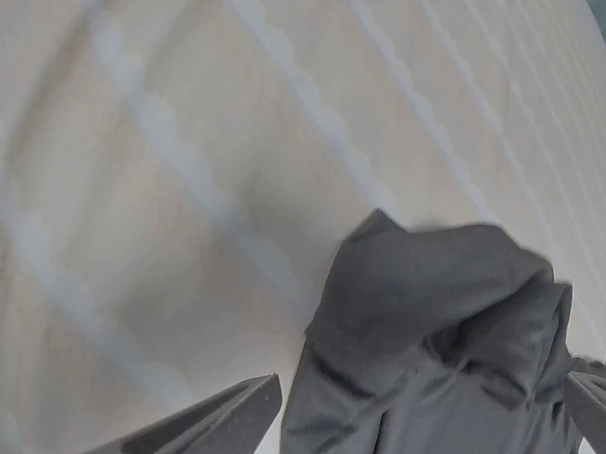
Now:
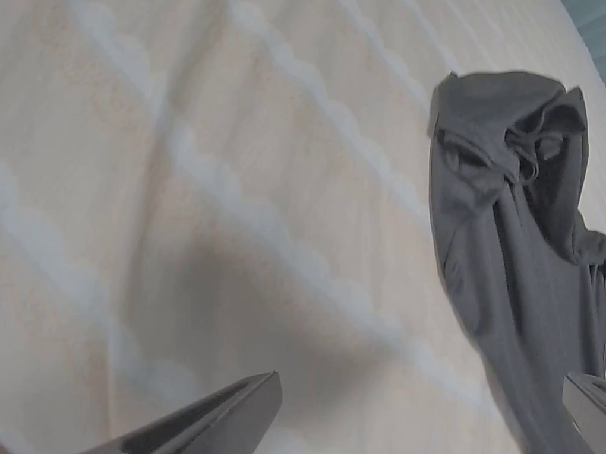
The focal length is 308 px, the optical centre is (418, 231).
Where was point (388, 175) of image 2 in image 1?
hidden
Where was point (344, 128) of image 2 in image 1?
[167, 390]
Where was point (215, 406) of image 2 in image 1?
on the gripper
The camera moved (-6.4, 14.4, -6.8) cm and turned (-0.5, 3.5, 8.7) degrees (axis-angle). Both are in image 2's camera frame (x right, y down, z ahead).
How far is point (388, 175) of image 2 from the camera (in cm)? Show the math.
Same point in image 1: hidden, so can't triangulate
Depth by eye ≈ 18.2 cm
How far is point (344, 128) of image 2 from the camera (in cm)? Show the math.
Same point in image 1: (167, 390)
Lens distortion: too large to triangulate
Depth by eye ≈ 16.5 cm
